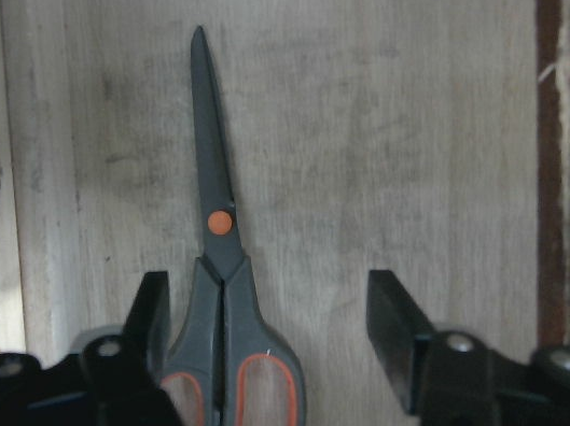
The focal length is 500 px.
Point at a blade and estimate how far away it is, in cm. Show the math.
Position in the image: (221, 249)
Edges: (191, 43), (227, 275)
Size in the image = sqrt((227 - 191)^2 + (275 - 43)^2) = 235 px
Real size ≈ 9.6 cm
Distance = focal length * real size / size in the image = 500 * 9.6 / 235 = 20.4 cm
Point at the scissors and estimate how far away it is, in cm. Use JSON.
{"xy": [226, 335], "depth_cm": 20.6}
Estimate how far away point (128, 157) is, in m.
0.210
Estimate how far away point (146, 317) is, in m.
0.121
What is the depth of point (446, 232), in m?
0.212
